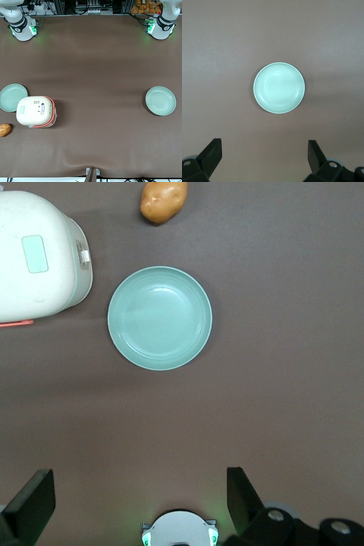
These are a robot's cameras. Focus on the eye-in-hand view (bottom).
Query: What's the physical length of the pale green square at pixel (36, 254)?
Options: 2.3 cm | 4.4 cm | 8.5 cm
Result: 4.4 cm
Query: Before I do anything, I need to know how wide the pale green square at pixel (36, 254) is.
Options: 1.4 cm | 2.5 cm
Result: 2.5 cm
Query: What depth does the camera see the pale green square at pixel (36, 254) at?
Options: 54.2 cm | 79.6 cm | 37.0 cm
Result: 37.0 cm
